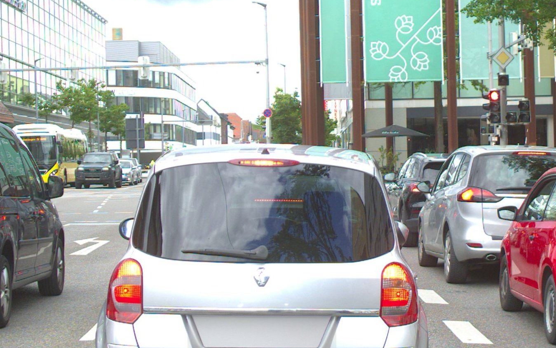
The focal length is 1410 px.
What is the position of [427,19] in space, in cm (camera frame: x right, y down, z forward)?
(686, -702, 6472)

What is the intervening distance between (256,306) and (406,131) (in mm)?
68398

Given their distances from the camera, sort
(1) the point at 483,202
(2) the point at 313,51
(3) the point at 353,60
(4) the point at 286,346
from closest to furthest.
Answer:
1. (4) the point at 286,346
2. (1) the point at 483,202
3. (3) the point at 353,60
4. (2) the point at 313,51

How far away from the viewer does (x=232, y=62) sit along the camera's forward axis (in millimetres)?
65273

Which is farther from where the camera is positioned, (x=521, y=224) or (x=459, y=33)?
(x=459, y=33)

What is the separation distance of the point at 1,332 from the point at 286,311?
18.5 ft

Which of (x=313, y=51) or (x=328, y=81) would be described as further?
(x=313, y=51)

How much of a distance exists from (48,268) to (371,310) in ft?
24.4

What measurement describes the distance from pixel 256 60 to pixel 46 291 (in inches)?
2010

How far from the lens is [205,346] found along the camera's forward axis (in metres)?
6.71

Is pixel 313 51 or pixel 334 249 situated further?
pixel 313 51

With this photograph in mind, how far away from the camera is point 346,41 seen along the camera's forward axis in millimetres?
64775

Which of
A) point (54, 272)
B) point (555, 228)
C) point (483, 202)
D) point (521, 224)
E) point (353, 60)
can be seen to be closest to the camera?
point (555, 228)

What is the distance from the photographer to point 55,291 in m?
14.7

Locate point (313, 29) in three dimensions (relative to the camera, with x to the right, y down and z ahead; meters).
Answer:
(1.98, -7.98, 78.63)

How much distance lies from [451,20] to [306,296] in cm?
5900

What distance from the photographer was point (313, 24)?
7861 centimetres

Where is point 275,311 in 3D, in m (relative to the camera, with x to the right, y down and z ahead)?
(-0.01, 0.66, 6.88)

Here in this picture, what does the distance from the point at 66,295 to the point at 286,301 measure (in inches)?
328

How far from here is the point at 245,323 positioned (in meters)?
6.48

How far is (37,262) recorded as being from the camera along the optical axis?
13.1 m

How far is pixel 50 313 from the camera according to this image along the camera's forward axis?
13382 millimetres

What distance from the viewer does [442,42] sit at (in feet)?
212
